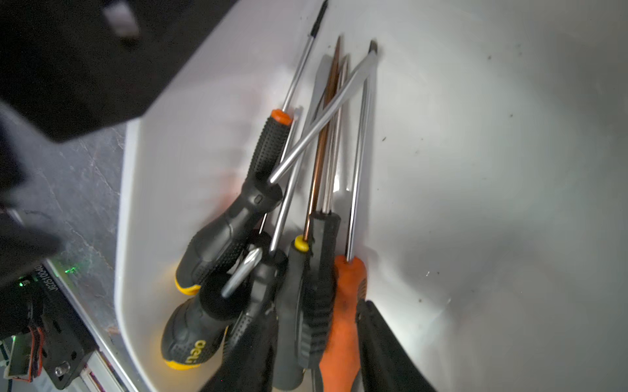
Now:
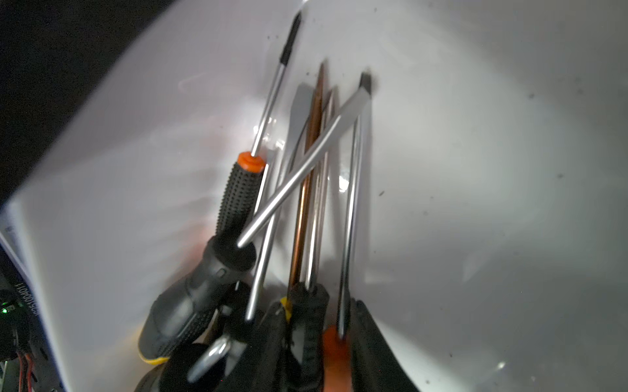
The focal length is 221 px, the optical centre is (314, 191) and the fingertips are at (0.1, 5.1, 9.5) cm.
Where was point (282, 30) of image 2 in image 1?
[312, 13]
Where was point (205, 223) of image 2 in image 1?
[236, 173]
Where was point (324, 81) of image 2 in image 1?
[340, 51]
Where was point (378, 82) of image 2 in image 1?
[382, 49]
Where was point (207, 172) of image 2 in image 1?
[244, 127]
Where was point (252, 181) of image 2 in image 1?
[282, 131]
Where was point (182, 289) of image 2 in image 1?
[221, 221]
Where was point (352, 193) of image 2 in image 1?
[360, 140]
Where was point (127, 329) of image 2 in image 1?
[167, 264]
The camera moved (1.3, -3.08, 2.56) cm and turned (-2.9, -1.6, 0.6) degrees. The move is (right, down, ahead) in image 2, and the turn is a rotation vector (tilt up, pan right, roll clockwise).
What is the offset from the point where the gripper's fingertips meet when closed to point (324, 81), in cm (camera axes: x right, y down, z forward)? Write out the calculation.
Match in image 1: (340, 51)
Lens distortion: small, but non-square pixels can throw off triangulation
Estimated depth ≈ 9.6 cm
Right of the camera ≈ 0.5 cm
Down from the camera ≈ -4.5 cm
From the fingertips = (right, down, depth) − fingertips = (0.5, -4.5, 9.6) − (0.1, 5.1, 9.5) = (0.4, -9.6, 0.1) cm
Would closing now pinch that exact spot? no
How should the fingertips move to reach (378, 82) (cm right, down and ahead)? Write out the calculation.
Match in image 1: (382, 49)
Lens distortion: small, but non-square pixels can throw off triangulation
Estimated depth ≈ 8.8 cm
Right of the camera ≈ 2.6 cm
Down from the camera ≈ -4.1 cm
From the fingertips = (right, down, depth) − fingertips = (2.6, -4.1, 8.8) − (0.1, 5.1, 9.5) = (2.5, -9.2, -0.7) cm
Would closing now pinch that exact spot? no
